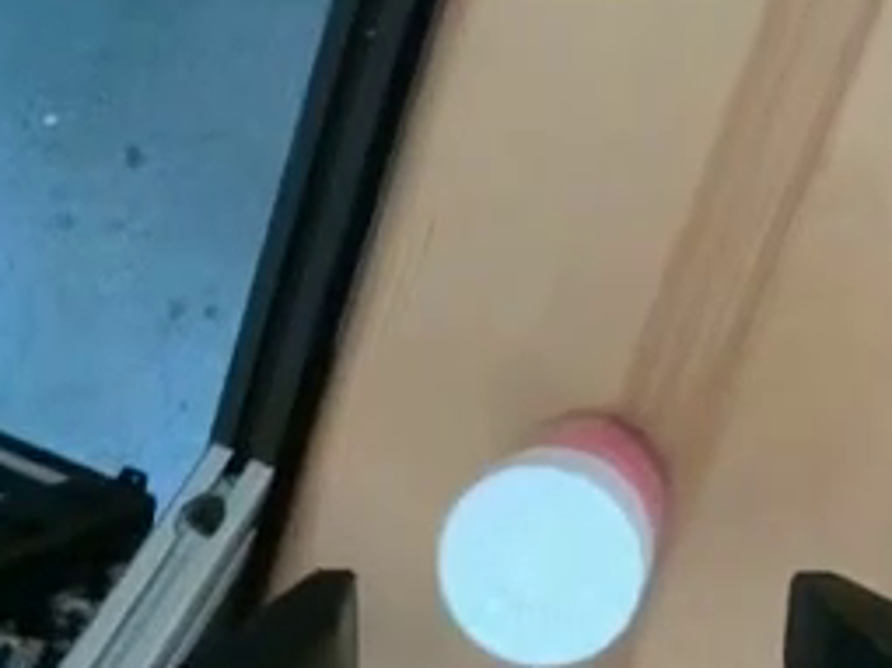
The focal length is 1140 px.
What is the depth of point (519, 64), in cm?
27.7
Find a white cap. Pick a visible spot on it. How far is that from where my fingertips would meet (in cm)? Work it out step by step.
Where the fingertips would meet: pixel (594, 613), depth ≈ 10.9 cm
White cap: pixel (547, 550), depth ≈ 20.8 cm
Ahead = object depth − fingertip depth = 20.8 − 10.9 = 9.9 cm
Right of the fingertips ≈ 0.1 cm
Down from the fingertips ≈ 0.5 cm
Distance = √(ahead² + right² + down²) = √(9.9² + 0.1² + 0.5²) = 9.9 cm
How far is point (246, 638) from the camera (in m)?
0.085
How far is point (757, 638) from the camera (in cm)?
28.3
